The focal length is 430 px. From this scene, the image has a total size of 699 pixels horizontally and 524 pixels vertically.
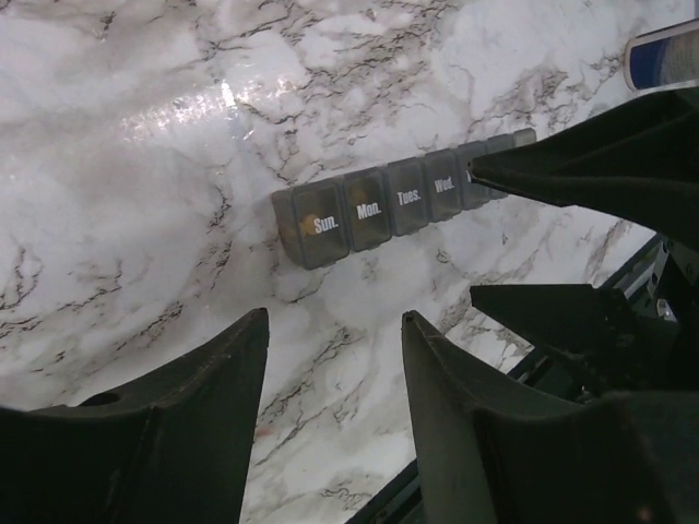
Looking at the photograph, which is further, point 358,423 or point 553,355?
point 358,423

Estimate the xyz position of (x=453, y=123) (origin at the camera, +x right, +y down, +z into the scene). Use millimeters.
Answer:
(66, -94, 279)

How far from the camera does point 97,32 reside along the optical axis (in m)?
0.16

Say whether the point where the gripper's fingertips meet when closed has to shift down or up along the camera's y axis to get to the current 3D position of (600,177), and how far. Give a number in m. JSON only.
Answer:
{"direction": "up", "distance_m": 0.049}

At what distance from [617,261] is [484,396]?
453 mm

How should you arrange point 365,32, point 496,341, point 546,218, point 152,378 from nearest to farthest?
point 152,378 < point 365,32 < point 496,341 < point 546,218

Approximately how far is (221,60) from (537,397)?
18.5cm

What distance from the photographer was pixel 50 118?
0.15 meters

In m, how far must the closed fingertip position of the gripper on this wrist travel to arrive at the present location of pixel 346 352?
0.10

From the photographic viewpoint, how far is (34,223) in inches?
6.13

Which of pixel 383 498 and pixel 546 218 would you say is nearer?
pixel 383 498

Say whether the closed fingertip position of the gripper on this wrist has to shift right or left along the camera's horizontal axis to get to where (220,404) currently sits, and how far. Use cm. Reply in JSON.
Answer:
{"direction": "left", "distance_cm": 2.5}

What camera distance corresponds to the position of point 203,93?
186mm

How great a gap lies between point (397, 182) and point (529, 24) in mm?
195

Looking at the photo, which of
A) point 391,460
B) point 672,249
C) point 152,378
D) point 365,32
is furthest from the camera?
point 391,460

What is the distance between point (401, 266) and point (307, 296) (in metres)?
0.07

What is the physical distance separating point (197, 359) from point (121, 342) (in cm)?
10.0

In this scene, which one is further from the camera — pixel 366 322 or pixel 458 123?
pixel 458 123

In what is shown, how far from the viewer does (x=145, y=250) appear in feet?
0.59

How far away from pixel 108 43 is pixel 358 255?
15.1 cm

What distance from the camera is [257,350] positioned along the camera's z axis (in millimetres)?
138

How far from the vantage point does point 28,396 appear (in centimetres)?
16.1

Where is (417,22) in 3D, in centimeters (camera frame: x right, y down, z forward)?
(3.9, -14.5, 25.1)

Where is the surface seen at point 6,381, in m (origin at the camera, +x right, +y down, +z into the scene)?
(-0.128, 0.042, 0.156)

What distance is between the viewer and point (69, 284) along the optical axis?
16.4cm

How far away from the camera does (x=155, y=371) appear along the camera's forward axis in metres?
0.09

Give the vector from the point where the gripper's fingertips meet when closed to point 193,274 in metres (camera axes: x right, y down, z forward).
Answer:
(-0.065, -0.015, 0.043)
